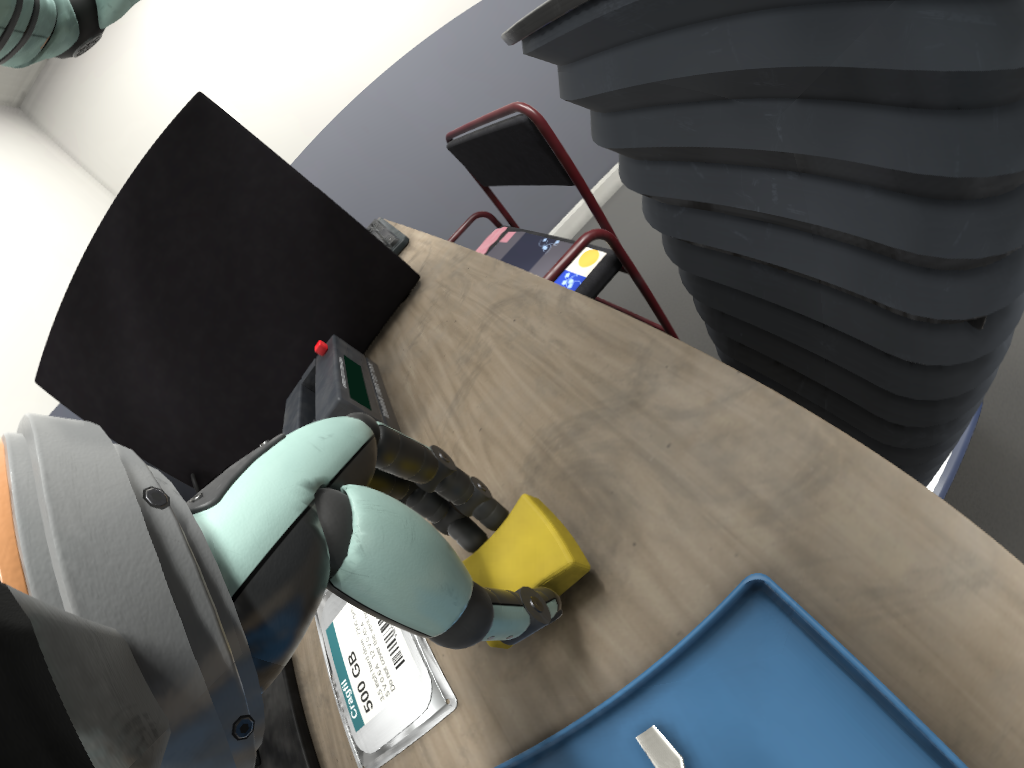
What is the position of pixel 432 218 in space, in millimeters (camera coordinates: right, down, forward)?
(-321, -669, 1496)

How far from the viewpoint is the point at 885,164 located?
3.10 inches

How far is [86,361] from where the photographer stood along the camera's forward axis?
0.258 meters

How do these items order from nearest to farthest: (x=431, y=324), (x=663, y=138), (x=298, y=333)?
(x=663, y=138) → (x=431, y=324) → (x=298, y=333)

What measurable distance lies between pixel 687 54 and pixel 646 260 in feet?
4.481

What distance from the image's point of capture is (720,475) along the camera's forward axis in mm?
132

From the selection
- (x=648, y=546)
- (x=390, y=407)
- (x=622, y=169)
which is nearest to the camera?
(x=648, y=546)

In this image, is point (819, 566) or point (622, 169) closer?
point (819, 566)

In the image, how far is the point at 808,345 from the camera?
217 millimetres

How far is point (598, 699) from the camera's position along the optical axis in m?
0.112

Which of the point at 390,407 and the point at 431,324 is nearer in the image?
the point at 390,407

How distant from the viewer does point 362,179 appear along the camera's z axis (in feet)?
4.291

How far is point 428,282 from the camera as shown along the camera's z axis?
1.447ft

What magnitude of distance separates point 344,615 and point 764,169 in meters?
0.359

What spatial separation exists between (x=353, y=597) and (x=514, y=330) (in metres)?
0.222

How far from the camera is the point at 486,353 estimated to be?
27.9 centimetres

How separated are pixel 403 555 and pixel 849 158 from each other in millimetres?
186

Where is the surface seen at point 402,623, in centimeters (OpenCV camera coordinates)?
(-2.3, 5.1, 7.2)

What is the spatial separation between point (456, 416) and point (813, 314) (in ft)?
0.779

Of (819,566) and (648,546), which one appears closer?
(819,566)

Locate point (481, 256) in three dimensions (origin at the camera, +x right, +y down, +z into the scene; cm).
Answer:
(-3.0, -12.6, 38.1)

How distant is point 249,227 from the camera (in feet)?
1.086

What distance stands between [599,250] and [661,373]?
0.705 meters
